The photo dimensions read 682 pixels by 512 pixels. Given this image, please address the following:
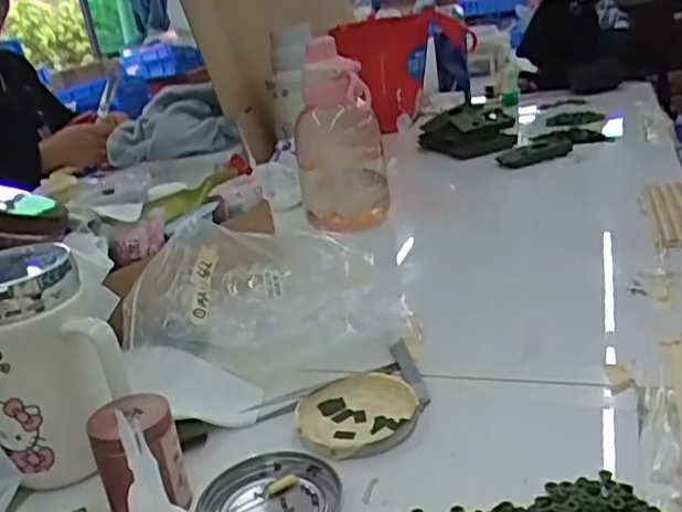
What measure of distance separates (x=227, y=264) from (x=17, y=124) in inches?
45.91

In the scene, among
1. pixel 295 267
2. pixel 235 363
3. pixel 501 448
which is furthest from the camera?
pixel 295 267

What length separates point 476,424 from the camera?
1.527 feet

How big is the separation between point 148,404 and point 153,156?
2.252ft

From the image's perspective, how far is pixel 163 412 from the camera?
396 millimetres

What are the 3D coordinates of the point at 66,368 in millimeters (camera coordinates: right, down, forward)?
(-161, 66, 415)

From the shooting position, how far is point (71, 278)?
435 mm

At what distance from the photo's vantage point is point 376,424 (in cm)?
45.9

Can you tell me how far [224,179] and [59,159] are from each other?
82.1 centimetres

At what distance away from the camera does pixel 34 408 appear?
1.370 feet

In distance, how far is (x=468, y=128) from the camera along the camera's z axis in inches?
46.26

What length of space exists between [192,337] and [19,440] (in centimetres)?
13.1

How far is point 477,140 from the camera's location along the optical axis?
117.0cm

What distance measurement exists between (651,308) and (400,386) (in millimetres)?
226

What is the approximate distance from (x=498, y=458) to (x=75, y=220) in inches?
15.21

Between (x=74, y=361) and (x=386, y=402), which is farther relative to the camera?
(x=386, y=402)

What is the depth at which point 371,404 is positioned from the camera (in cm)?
48.1

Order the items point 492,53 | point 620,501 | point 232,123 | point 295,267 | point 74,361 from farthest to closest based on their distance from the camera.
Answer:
point 492,53 → point 232,123 → point 295,267 → point 74,361 → point 620,501

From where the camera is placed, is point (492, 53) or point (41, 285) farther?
point (492, 53)

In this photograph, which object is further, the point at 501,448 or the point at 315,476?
the point at 501,448

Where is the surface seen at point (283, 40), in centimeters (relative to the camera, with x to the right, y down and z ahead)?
(-9.0, -33.4, 109.6)

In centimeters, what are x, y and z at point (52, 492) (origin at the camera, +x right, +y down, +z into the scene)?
(-17.7, 14.5, 43.4)

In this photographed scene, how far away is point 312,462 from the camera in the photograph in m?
0.422
